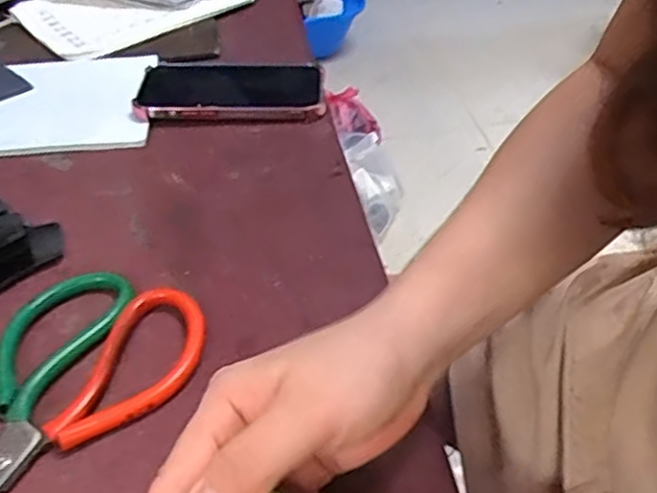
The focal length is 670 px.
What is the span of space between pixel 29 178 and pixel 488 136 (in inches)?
56.24

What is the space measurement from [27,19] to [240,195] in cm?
34.2

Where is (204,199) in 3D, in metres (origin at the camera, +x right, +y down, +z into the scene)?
(-0.086, -0.033, 0.461)

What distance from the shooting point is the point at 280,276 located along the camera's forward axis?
0.402 m

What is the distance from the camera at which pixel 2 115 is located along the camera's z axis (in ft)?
1.812

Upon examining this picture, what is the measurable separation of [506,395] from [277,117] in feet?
0.869

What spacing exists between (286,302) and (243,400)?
14.0cm

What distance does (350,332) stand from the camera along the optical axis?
0.269 meters

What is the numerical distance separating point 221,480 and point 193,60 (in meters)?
0.435

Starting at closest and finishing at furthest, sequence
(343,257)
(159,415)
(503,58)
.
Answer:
(159,415), (343,257), (503,58)

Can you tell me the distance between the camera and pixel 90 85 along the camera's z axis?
0.582 metres

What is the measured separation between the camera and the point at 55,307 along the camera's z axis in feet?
1.258

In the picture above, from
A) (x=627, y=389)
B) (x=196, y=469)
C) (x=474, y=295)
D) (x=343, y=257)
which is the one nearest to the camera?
(x=196, y=469)

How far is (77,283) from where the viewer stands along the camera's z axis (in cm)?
39.0

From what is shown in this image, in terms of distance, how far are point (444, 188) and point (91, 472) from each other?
1.336m

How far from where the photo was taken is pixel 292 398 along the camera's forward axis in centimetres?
24.2

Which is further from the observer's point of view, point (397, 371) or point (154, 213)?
point (154, 213)

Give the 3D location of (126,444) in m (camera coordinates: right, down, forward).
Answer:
(-0.097, 0.095, 0.322)

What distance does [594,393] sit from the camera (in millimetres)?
414

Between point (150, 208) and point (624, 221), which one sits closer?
point (624, 221)

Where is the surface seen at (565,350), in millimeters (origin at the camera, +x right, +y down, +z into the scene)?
(155, 68, 435)

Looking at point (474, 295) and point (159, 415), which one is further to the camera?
point (159, 415)

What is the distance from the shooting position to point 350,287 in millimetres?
400
